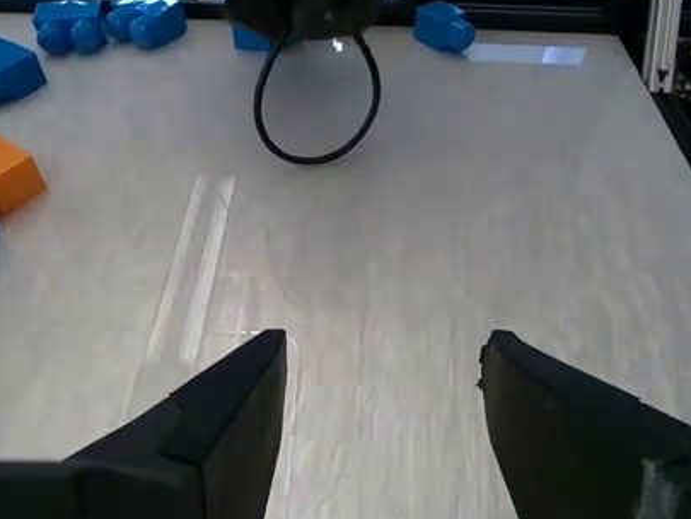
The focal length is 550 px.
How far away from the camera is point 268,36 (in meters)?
0.425

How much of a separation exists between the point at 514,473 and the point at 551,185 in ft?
1.213

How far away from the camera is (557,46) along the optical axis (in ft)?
1.842

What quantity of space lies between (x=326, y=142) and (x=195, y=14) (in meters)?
0.260

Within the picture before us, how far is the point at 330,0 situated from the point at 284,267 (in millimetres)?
172

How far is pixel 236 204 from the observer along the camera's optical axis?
15.81 inches

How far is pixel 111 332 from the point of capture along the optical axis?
12.81 inches

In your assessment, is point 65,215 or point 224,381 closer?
point 224,381

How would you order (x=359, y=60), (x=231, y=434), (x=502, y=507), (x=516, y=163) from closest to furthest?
(x=231, y=434)
(x=502, y=507)
(x=516, y=163)
(x=359, y=60)

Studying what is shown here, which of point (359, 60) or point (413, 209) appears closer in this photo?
point (413, 209)

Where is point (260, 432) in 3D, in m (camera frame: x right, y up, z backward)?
(-0.013, -0.027, -0.084)

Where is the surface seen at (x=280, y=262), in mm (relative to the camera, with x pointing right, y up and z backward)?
(-44, -2, -366)

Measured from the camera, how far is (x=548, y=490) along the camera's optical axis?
0.256 ft

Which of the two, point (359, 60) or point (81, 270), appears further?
point (359, 60)

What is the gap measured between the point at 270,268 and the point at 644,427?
308 mm

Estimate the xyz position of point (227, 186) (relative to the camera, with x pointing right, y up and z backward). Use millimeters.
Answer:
(-89, 55, -413)

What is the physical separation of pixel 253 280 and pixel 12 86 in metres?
0.311

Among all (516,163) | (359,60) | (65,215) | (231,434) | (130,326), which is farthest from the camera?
(359,60)

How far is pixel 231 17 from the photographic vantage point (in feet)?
1.393

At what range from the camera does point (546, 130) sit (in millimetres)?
469

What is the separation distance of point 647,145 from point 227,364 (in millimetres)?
467

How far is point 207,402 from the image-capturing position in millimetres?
74

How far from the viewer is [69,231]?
0.378m
